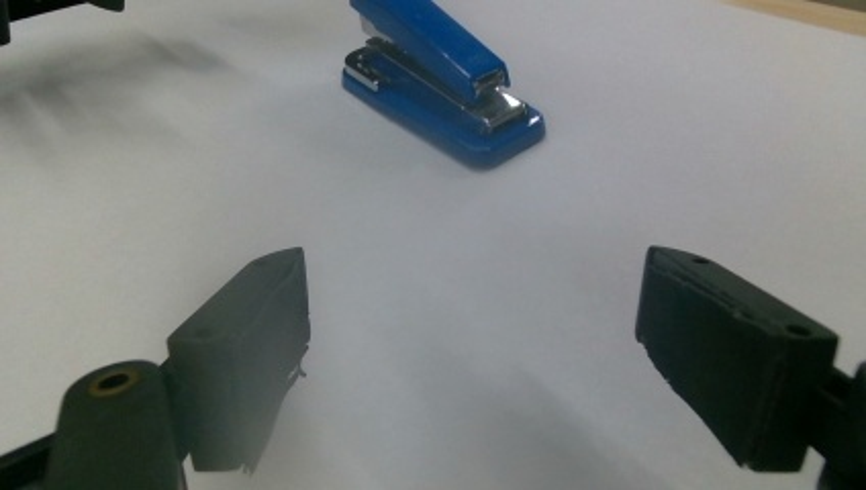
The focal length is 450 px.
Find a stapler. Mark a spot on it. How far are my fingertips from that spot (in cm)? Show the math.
Where the fingertips would meet: pixel (467, 270), depth ~ 11.2 cm
Stapler: pixel (425, 74), depth ~ 23.4 cm
Ahead = object depth - fingertip depth = 23.4 - 11.2 = 12.2 cm
Right of the fingertips ~ -1.2 cm
Down from the fingertips ~ -9.6 cm
Straight-line distance = sqrt(ahead**2 + right**2 + down**2) = sqrt(12.2**2 + (-1.2)**2 + (-9.6)**2) = 15.6 cm
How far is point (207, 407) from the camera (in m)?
0.063
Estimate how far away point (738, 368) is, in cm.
6.9
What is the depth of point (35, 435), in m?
0.134
